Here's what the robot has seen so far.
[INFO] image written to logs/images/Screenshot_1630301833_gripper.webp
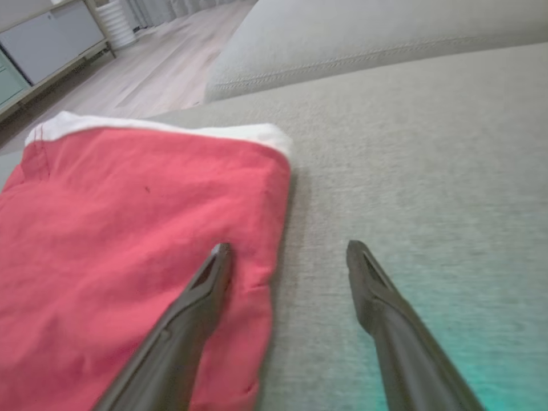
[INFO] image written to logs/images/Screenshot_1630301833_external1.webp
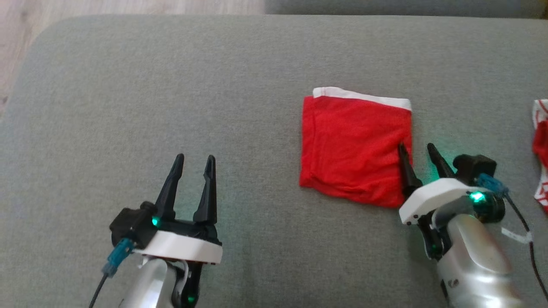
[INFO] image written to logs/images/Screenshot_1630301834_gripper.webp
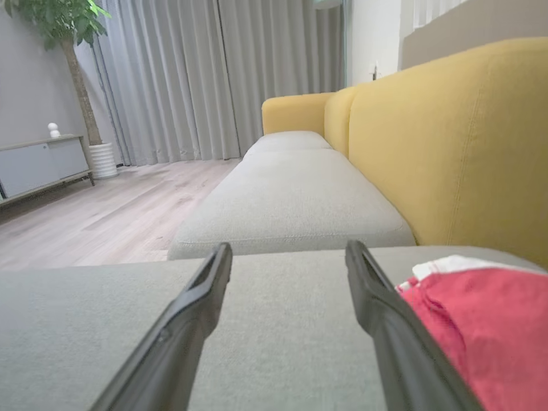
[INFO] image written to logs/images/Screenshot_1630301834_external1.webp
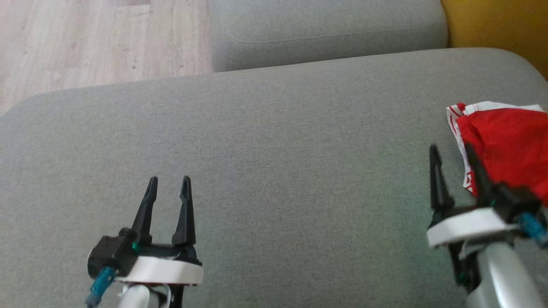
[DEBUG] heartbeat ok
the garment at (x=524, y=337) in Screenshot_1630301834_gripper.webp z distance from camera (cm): 15.9
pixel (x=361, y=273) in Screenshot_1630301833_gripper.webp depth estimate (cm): 8.7
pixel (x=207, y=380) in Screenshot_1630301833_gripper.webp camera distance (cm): 8.2
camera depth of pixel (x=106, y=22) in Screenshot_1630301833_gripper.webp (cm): 260.5
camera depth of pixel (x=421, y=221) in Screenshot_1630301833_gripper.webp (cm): 11.4
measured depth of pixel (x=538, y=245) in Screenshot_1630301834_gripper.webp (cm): 50.2
